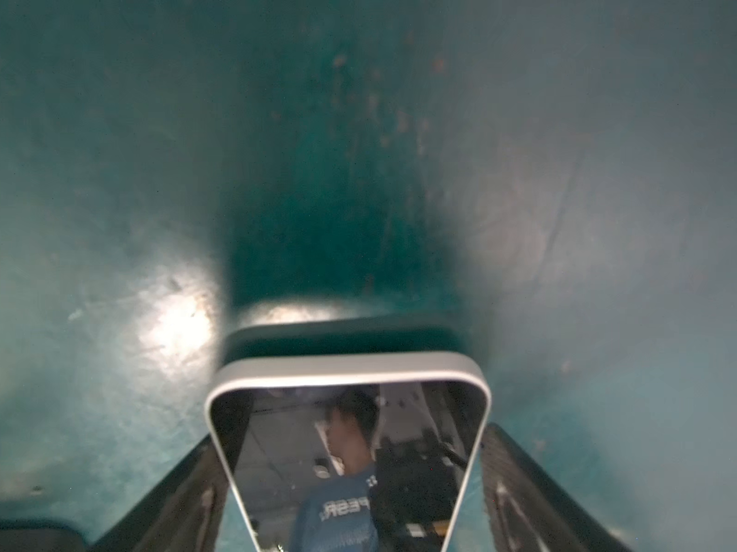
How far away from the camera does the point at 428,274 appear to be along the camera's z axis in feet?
0.24

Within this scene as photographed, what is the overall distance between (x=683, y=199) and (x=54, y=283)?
0.14 metres

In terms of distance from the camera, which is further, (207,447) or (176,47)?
(207,447)

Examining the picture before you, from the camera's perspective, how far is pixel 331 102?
53mm

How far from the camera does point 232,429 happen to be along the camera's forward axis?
7.8 centimetres

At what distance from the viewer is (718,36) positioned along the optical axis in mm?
55

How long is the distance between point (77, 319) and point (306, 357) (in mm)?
54

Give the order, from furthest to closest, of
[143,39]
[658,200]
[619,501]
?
[619,501] → [658,200] → [143,39]

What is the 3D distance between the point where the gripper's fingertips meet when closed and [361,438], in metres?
0.01

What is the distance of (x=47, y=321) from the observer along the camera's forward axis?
0.07m

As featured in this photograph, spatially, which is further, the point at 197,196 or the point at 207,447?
the point at 207,447

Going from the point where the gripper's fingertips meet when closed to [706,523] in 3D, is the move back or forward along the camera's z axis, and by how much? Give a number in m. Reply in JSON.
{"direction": "forward", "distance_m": 0.061}

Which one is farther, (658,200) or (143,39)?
(658,200)

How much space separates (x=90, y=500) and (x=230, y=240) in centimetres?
11.0

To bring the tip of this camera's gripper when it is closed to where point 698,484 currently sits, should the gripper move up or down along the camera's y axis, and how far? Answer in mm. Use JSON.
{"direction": "down", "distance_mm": 34}

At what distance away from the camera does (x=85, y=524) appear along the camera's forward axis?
0.11m

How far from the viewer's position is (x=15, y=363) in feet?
0.24

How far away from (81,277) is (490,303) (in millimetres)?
94

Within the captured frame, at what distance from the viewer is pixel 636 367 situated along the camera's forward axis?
9.6 centimetres

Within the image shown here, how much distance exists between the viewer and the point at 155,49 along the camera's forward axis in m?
0.05

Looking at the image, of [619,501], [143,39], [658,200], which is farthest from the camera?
[619,501]

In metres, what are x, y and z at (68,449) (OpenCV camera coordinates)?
(-0.090, 0.049, 0.091)

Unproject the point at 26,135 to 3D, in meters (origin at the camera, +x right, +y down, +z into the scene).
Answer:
(-0.059, -0.023, 0.051)

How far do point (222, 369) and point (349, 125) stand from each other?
0.200ft

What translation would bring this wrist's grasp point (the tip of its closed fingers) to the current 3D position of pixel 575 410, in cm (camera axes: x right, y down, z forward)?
(7.0, -0.8, 0.7)

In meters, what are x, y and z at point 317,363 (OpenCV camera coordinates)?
(-0.012, 0.020, 0.075)
